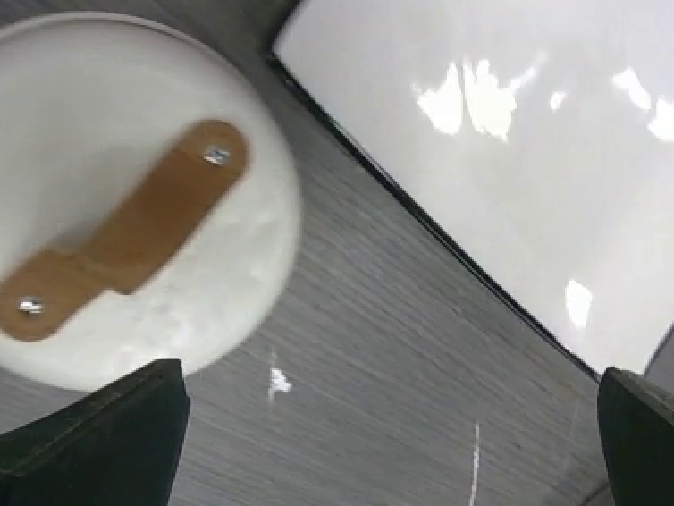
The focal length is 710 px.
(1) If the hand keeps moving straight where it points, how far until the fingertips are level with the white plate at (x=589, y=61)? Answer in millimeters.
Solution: 139 mm
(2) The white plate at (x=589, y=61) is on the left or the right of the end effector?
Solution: right
